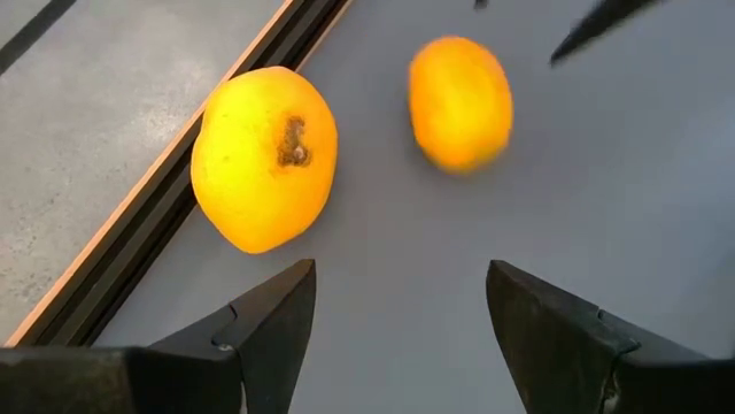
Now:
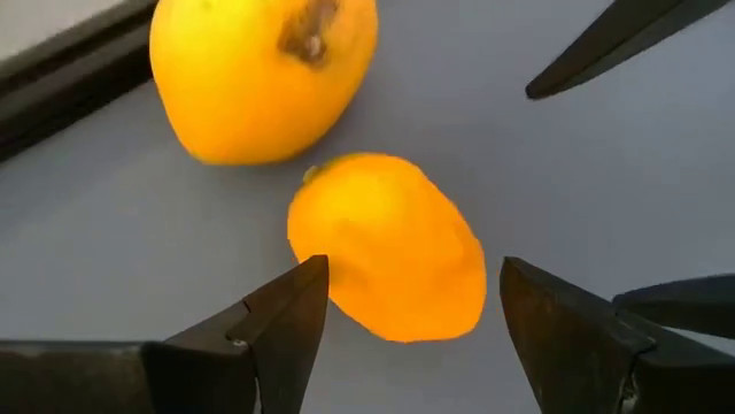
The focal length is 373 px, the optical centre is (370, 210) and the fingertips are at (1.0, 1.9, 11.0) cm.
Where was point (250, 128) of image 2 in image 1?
[278, 220]
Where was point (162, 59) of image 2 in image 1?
[209, 201]
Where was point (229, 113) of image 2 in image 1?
[261, 217]
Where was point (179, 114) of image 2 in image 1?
[230, 230]
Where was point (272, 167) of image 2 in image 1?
[300, 240]
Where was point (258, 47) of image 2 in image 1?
[266, 169]
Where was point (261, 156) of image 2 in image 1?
[287, 237]
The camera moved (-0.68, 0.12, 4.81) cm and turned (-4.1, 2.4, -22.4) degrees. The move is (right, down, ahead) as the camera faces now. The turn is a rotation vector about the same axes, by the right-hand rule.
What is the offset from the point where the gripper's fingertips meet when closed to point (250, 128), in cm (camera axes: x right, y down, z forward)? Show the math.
Match in image 1: (278, 220)
Lens distortion: small
With the camera's turn undone = (278, 220) rotated by (4.1, -2.4, 22.4) degrees = (270, 154)
Shift in y = 154 - 128 = 26 px
Pixels from centre = 154 - 210 = -56 px
Depth = (focal length * move down - pixels from centre * move ahead) / shift = (373 * 0.12 - (-56) * 4.81) / 26 = (44.76 - (-269.36)) / 26 = 314.12 / 26 = 12.1 cm
Right of the camera = (x - centre x) * depth / focal length = (250 - 370) * 12.1 / 373 = -3.9 cm
Down from the camera = (y - centre y) * depth / focal length = (128 - 210) * 12.1 / 373 = -2.7 cm
Offset = (right, down, depth) - fingertips = (-3.9, -2.7, 12.1) - (1.0, 1.9, 11.0) = (-4.9, -4.6, 1.1) cm
Would closing now pinch that exact spot? no
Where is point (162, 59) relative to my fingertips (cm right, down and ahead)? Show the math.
Match in image 1: (209, 201)
Lens distortion: small
With the camera's turn undone = (209, 201) rotated by (4.1, -2.4, 22.4) degrees = (210, 109)
Shift in y = 109 - 59 = 50 px
Pixels from centre = 109 - 210 = -101 px
Depth = (focal length * move down - pixels from centre * move ahead) / shift = (373 * 0.12 - (-101) * 4.81) / 50 = (44.76 - (-485.81)) / 50 = 530.57 / 50 = 10.6 cm
Right of the camera = (x - centre x) * depth / focal length = (162 - 370) * 10.6 / 373 = -5.9 cm
Down from the camera = (y - centre y) * depth / focal length = (59 - 210) * 10.6 / 373 = -4.3 cm
Offset = (right, down, depth) - fingertips = (-5.9, -4.3, 10.6) - (1.0, 1.9, 11.0) = (-6.9, -6.2, -0.4) cm
Would closing now pinch that exact spot? no
